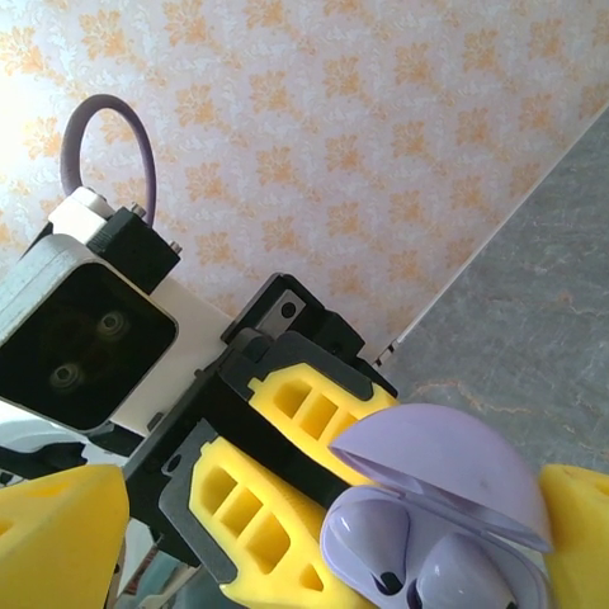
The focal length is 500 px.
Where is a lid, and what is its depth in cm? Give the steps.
Pixel: (430, 451)
Edge pixels: (358, 422), (542, 500)
Span in pixels = sqrt((542 - 358)**2 + (500 - 422)**2) = 200 px
Real span ~ 3.7 cm
Distance = focal length * real span / span in pixels = 500 * 3.7 / 200 = 9.2 cm
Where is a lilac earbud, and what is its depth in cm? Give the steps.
Pixel: (371, 527)
Edge pixels: (357, 558), (407, 517)
Span in pixels = sqrt((407 - 357)**2 + (558 - 517)**2) = 65 px
Real span ~ 1.3 cm
Distance = focal length * real span / span in pixels = 500 * 1.3 / 65 = 10.0 cm
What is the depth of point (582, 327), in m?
0.490
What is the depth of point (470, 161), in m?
0.719
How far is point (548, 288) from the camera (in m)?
0.552
